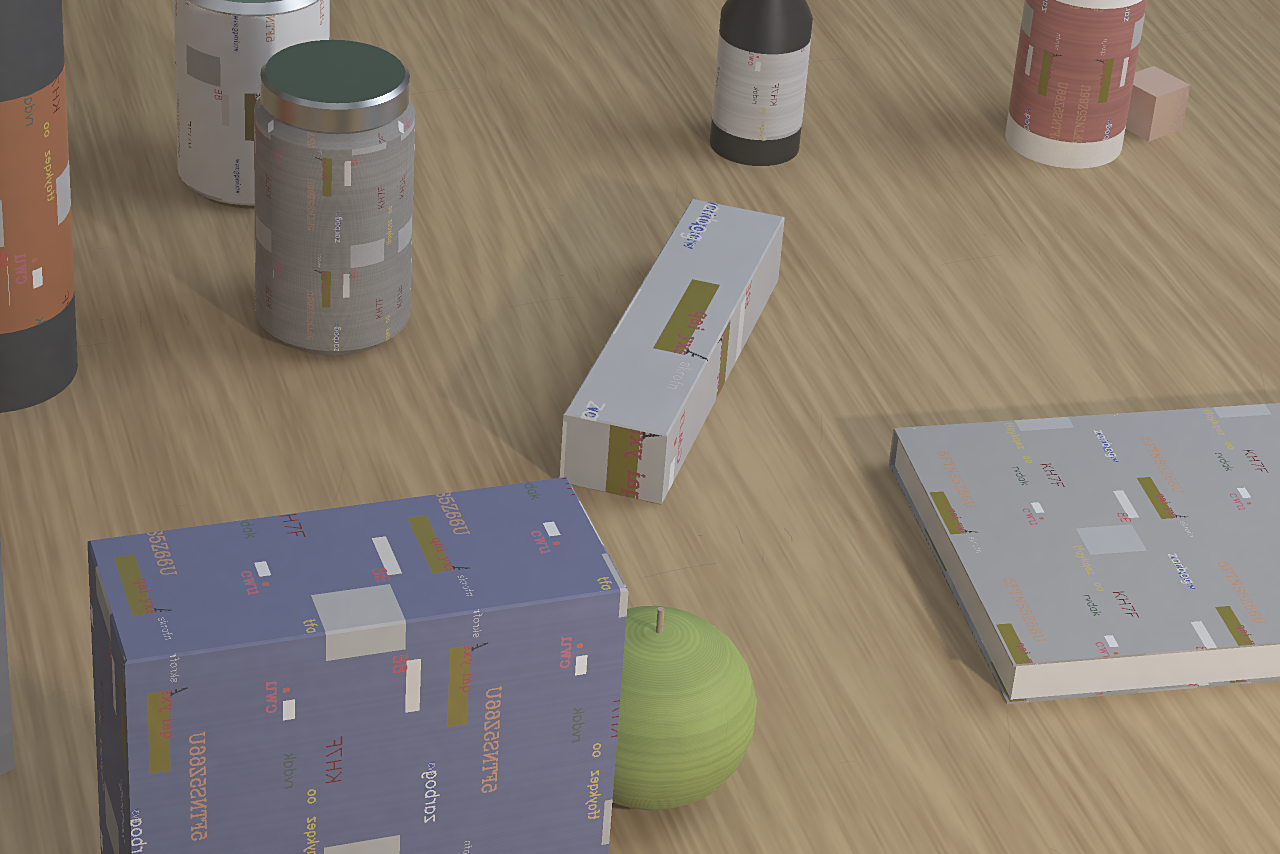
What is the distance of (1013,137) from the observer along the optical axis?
1.584 meters

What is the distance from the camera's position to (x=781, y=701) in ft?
3.890

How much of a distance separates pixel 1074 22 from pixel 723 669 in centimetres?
55.2

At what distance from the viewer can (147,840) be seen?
2.937 ft

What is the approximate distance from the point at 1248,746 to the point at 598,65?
0.613 meters

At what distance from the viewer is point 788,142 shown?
155.2cm

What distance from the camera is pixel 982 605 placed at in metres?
1.215

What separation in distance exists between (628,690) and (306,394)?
0.317 meters

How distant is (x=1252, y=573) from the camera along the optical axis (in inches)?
48.99

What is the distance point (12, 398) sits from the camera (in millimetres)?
1317

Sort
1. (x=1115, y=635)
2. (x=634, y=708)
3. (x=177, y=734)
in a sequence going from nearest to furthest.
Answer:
(x=177, y=734) < (x=634, y=708) < (x=1115, y=635)

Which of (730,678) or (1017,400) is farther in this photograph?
(1017,400)

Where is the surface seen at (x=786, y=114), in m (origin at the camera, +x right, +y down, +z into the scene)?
(0.074, -0.158, 1.541)

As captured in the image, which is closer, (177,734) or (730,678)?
(177,734)

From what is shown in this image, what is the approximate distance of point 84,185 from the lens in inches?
58.71

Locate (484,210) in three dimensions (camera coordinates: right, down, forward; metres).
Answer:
(-0.077, -0.107, 1.496)

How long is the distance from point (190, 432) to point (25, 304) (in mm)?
89
